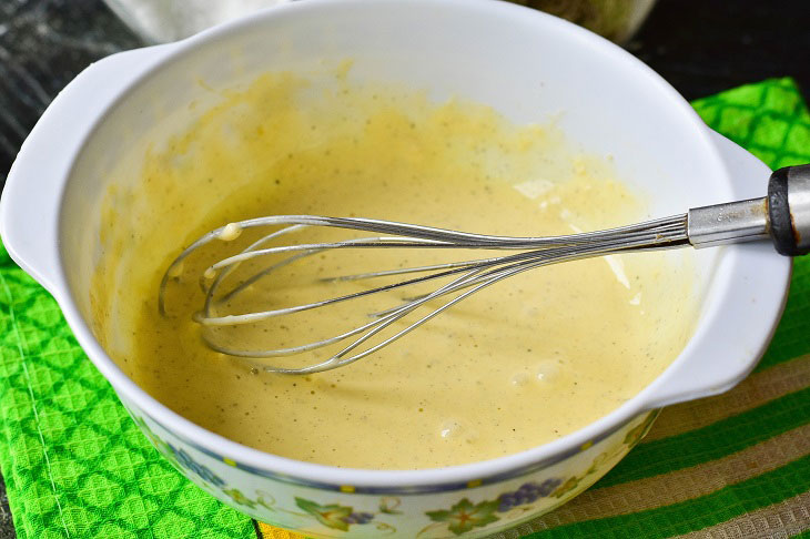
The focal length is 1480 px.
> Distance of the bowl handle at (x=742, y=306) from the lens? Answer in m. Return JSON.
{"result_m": 0.406}
